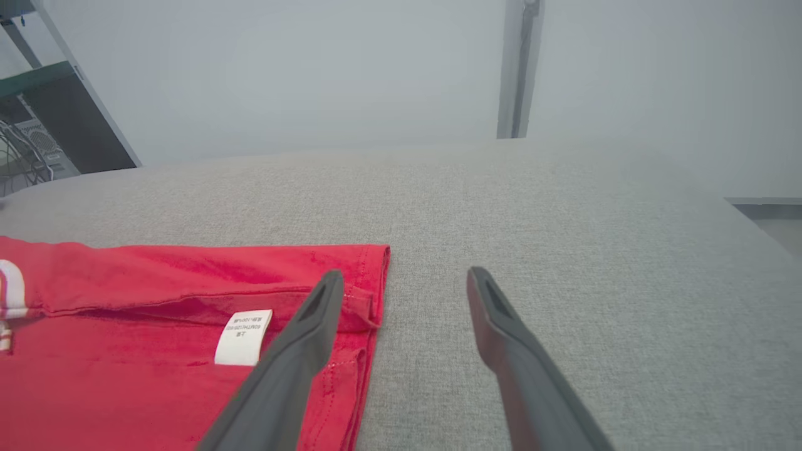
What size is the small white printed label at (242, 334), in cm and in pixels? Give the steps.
Physical span ~ 2.9 cm
Opposite edges: (234, 364), (250, 311)
Apparent span = sqrt((250 - 234)**2 + (364 - 311)**2) = 55 px
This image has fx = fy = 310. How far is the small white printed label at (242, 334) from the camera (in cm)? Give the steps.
Distance = focal length * physical span / apparent span = 310 * 2.9 / 55 = 16.3 cm
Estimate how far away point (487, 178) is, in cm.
30.3
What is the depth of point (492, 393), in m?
0.154
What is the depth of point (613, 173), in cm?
29.6
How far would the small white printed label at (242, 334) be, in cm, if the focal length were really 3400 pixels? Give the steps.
Distance = focal length * physical span / apparent span = 3400 * 2.9 / 55 = 179.3 cm
